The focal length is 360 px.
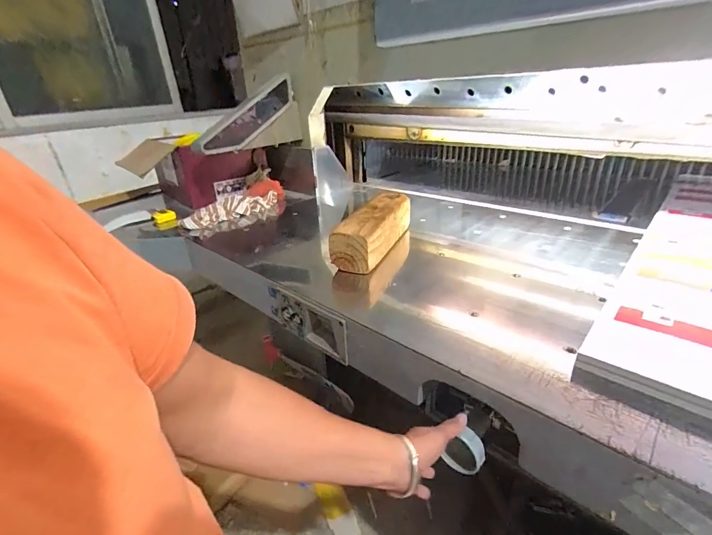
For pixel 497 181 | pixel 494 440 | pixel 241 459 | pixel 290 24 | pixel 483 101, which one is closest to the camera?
pixel 241 459

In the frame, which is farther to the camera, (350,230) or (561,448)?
(350,230)

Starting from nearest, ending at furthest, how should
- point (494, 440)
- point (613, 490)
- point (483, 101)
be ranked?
point (613, 490), point (483, 101), point (494, 440)

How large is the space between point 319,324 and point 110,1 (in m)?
1.86

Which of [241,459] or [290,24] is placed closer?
[241,459]

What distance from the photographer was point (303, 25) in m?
1.01

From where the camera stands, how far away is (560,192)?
1411 mm

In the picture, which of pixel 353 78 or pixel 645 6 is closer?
pixel 645 6

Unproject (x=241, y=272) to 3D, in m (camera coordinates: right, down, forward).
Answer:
(-0.248, 0.011, 0.785)

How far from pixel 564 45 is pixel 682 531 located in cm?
80.6

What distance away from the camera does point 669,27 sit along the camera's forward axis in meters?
0.60

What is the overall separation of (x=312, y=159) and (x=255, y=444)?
3.402 ft

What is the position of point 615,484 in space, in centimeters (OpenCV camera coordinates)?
(26.4, 22.0, 36.9)

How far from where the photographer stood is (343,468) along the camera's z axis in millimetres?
366

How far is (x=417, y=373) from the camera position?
0.53 meters

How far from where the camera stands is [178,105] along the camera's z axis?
69.37 inches

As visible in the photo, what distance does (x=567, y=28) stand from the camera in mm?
680

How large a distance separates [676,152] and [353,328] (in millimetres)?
796

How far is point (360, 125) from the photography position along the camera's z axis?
125.4 centimetres

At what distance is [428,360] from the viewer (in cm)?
49.9

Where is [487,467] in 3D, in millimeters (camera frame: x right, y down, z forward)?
(418, 633, 1148)

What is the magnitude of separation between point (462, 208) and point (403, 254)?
324 millimetres

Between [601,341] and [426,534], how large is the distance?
918 millimetres
